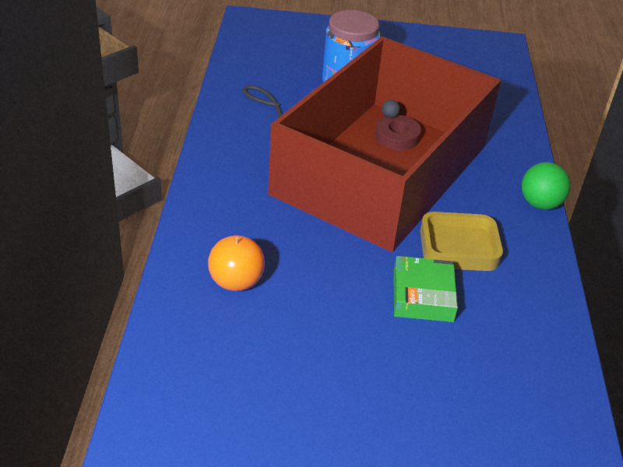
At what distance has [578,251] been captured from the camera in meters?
1.849

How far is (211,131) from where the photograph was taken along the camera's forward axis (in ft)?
4.351

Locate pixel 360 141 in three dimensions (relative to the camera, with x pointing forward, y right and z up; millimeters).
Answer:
(1329, 74, 141)

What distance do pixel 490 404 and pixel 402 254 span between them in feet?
0.828

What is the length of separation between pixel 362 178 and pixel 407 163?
0.206 m

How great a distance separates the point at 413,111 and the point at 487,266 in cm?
34.6

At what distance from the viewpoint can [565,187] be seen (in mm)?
1200

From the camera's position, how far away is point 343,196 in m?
1.143

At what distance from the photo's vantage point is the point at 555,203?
1.206 metres

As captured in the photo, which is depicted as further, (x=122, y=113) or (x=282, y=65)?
(x=122, y=113)

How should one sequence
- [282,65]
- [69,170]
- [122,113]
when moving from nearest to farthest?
[282,65]
[69,170]
[122,113]

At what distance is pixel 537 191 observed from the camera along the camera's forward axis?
1200 millimetres

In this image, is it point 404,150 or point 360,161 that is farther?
point 404,150

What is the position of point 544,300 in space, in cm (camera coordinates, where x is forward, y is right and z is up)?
(110.1, 29.5, -8.5)

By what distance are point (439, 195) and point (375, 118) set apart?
0.208 m

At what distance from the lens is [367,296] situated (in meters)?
1.085

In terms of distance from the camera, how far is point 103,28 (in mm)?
2189
